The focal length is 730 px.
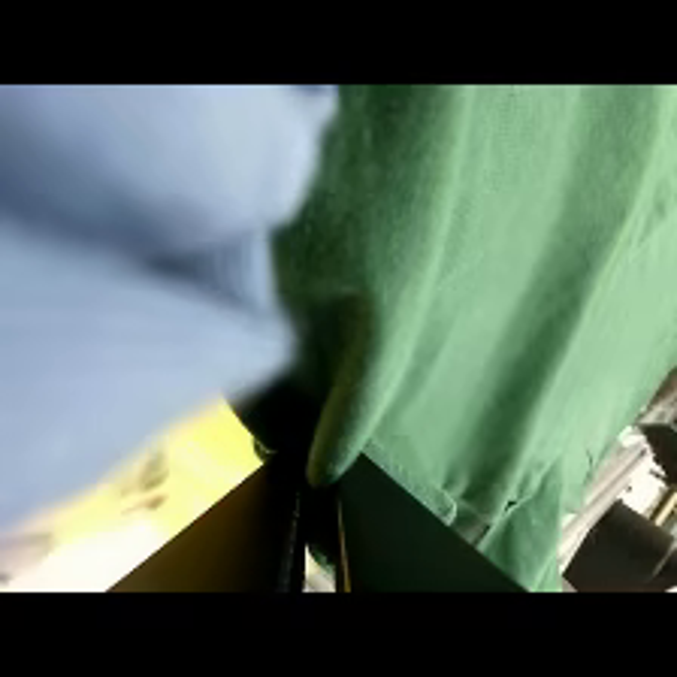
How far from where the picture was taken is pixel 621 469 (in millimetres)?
805

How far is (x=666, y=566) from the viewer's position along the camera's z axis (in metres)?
0.711

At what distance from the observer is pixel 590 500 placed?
737mm
